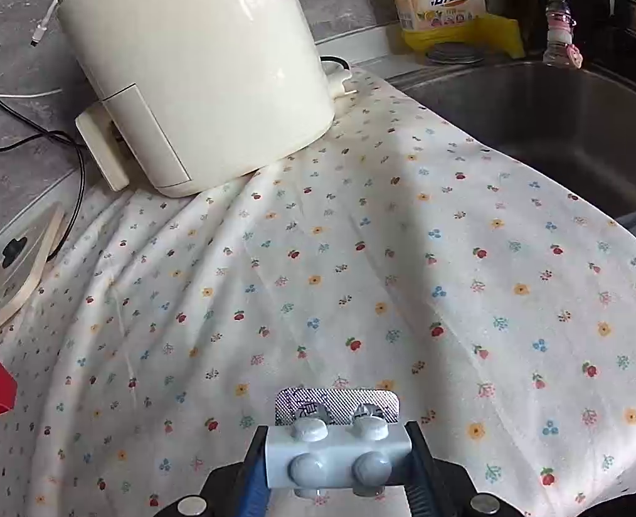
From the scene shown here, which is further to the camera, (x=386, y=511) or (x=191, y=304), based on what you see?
(x=191, y=304)

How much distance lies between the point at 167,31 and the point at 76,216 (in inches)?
11.28

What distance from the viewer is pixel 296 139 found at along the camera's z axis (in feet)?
1.143

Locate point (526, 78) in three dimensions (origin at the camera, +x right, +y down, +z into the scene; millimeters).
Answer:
(282, -269, 446)

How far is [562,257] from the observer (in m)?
0.186

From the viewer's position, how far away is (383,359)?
18.7 cm

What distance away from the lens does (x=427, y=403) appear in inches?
6.27

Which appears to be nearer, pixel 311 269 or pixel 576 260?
pixel 576 260

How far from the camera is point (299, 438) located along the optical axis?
9.8 centimetres

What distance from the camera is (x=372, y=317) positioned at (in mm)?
207

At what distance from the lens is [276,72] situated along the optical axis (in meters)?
0.303

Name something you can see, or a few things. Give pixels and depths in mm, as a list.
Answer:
- pale blue pill blister pack (339, 449): 94 mm
- steel sink (585, 123): 427 mm

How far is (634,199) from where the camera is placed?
1.276 feet

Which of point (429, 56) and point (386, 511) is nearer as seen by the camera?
point (386, 511)

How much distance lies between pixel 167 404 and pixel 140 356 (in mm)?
55

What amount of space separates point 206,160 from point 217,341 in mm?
180

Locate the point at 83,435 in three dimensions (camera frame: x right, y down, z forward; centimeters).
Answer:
(-16.7, 11.3, 21.1)

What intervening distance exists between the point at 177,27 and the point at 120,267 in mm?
220
